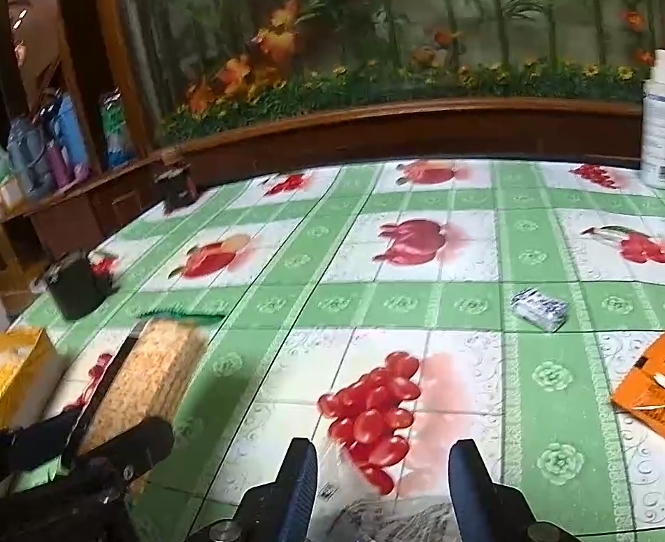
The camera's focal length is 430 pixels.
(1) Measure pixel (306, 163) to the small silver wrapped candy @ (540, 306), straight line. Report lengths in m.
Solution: 1.135
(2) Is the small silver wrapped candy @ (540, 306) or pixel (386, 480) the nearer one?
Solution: pixel (386, 480)
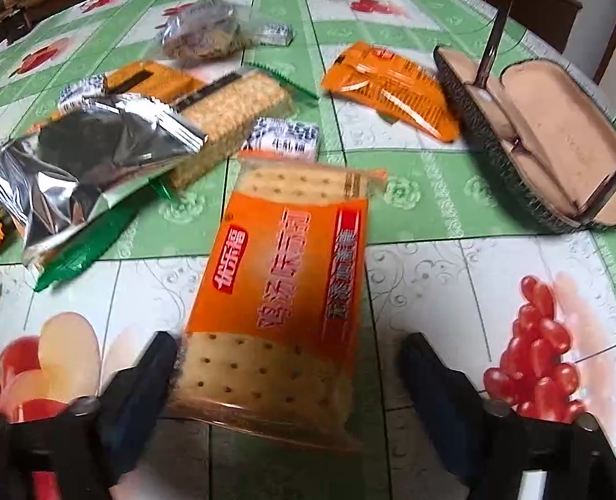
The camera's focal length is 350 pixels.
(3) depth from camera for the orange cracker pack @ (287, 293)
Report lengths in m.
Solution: 0.121
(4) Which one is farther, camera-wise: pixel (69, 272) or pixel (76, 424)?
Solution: pixel (69, 272)
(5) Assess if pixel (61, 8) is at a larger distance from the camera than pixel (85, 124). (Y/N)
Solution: Y.
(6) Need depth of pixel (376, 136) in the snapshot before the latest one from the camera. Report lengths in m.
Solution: 1.209
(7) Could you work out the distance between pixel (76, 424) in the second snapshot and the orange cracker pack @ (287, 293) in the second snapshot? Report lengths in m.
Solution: 0.080
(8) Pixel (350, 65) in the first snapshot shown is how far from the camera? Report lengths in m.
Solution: 1.209
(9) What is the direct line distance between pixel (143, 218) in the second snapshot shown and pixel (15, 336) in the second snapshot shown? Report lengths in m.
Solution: 0.090
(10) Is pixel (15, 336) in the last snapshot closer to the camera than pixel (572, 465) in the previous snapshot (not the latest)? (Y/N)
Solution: Y.
